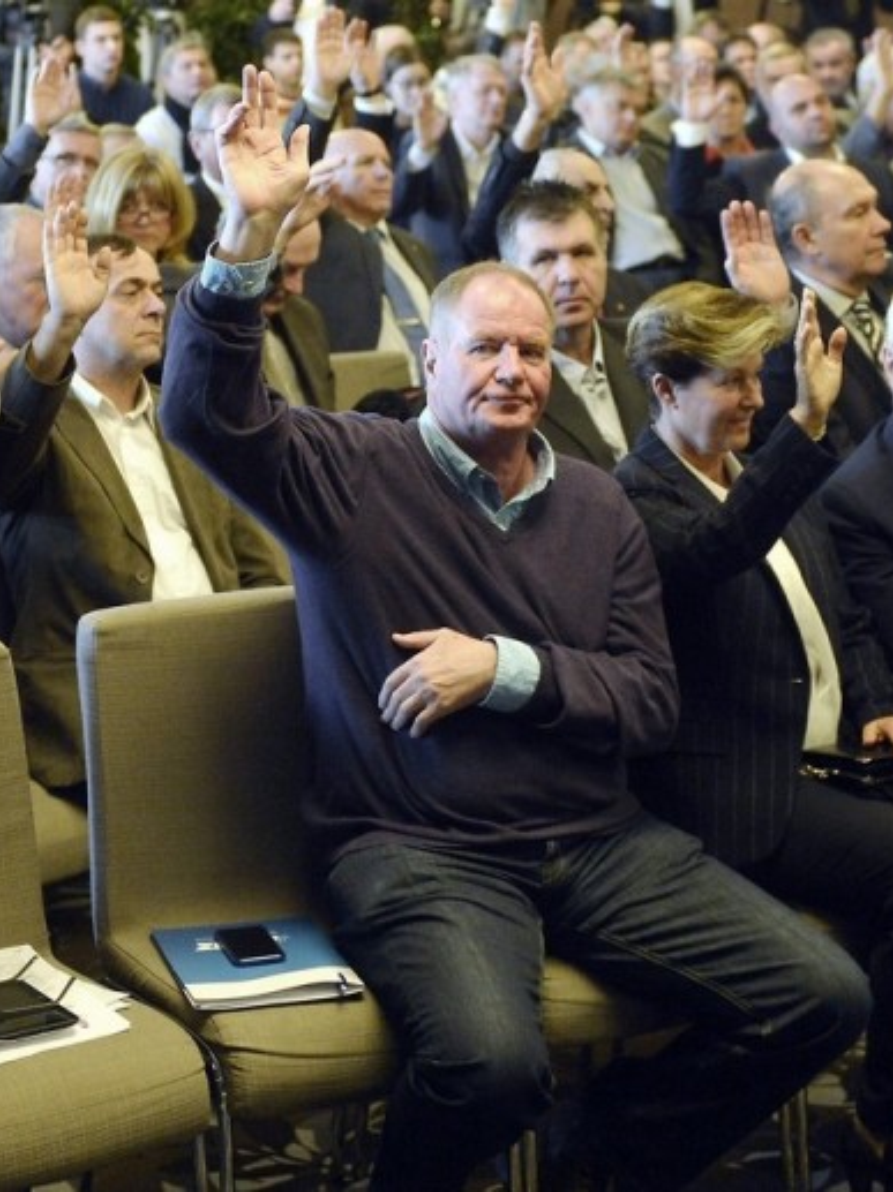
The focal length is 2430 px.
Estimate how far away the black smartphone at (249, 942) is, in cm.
294.1
